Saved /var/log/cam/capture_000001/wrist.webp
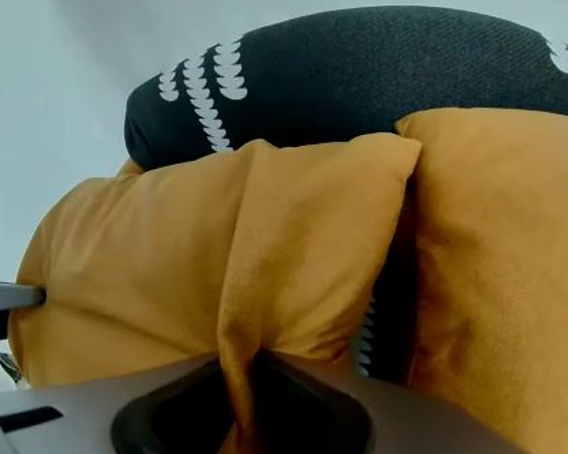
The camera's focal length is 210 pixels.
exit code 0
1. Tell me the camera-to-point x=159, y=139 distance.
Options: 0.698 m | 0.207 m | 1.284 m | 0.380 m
0.380 m
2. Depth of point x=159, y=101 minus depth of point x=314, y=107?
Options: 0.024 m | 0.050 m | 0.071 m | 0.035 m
0.050 m
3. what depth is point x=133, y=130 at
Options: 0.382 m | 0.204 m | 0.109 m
0.382 m
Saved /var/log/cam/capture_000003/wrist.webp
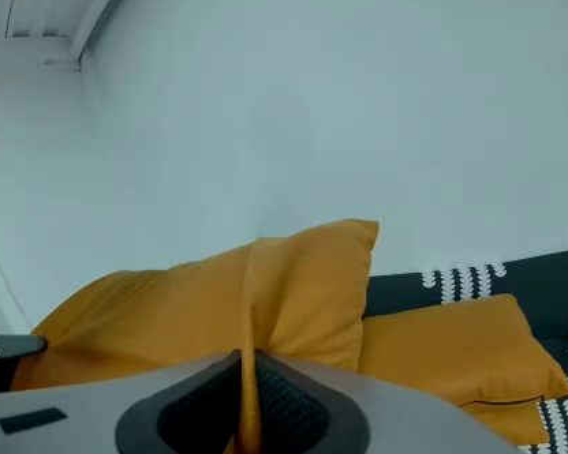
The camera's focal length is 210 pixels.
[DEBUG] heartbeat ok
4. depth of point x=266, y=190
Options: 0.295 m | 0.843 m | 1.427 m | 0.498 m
0.843 m
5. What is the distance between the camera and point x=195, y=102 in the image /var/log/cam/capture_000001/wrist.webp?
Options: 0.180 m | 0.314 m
0.314 m
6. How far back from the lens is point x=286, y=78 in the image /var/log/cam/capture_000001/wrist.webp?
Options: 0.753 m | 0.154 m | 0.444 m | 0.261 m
0.261 m
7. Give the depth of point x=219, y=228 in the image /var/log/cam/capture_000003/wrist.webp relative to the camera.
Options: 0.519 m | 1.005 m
1.005 m
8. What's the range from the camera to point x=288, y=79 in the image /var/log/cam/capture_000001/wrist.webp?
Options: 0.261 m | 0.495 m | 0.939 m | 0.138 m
0.261 m
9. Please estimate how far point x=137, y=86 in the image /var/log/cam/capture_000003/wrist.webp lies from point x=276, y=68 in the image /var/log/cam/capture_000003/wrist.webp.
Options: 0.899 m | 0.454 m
0.899 m
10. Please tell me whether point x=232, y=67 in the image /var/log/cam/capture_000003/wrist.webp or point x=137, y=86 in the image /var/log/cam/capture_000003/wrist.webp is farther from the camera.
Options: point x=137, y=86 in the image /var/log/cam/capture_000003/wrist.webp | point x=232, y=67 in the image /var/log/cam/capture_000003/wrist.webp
point x=137, y=86 in the image /var/log/cam/capture_000003/wrist.webp
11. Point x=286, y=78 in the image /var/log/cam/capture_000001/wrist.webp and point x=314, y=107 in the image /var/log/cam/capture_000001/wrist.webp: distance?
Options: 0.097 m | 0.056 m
0.056 m
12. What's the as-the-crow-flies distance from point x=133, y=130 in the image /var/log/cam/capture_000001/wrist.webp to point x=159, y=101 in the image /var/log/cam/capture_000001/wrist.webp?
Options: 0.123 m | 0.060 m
0.123 m
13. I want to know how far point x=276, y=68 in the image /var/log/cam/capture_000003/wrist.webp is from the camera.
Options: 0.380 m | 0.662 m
0.662 m
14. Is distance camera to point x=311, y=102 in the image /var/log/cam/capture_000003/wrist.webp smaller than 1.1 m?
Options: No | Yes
Yes
